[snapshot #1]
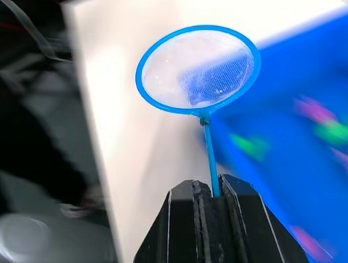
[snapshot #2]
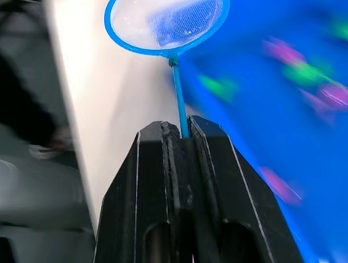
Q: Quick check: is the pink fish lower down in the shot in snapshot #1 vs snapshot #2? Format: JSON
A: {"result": "yes"}
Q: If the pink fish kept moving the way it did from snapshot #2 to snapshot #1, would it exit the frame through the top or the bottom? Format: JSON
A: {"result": "the bottom"}
